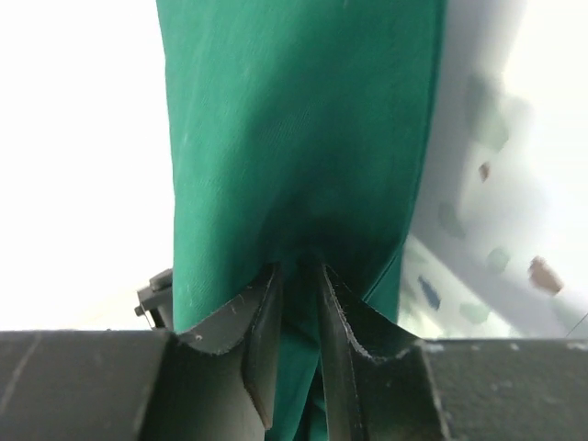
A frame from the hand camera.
Input: Distance of the green cloth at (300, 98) from the gripper fingertips in inches?
Output: About 2.8 in.
